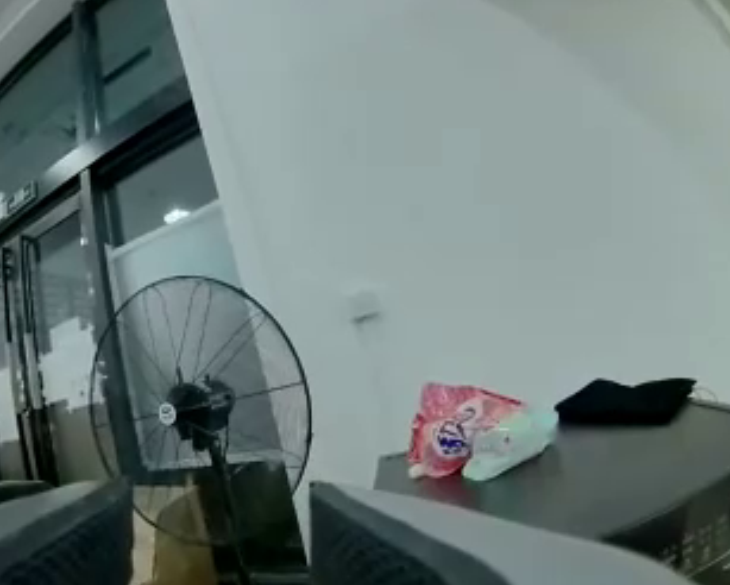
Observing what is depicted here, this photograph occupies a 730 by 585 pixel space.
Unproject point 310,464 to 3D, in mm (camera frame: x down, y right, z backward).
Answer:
(574, -152, -1131)

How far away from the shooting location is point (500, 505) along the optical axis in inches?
18.86

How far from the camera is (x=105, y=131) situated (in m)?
1.647

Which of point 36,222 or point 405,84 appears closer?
point 405,84

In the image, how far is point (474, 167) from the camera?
121.4cm

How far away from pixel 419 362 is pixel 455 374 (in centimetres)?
11.4

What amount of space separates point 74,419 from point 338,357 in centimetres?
165.3

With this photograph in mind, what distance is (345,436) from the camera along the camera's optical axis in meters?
1.138

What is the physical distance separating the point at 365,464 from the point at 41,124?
3.262m

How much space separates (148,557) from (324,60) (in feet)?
6.478

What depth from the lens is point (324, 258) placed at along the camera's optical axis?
1.216 metres

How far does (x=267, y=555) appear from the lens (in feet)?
4.716

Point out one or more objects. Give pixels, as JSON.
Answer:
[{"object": "washing machine", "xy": [678, 483]}]

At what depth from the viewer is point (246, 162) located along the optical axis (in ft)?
4.207

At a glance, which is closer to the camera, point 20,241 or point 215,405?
point 215,405

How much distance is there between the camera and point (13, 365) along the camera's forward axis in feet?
4.895

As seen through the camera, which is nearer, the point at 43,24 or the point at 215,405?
the point at 215,405

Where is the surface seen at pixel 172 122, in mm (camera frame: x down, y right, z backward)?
(-976, -985, -1682)
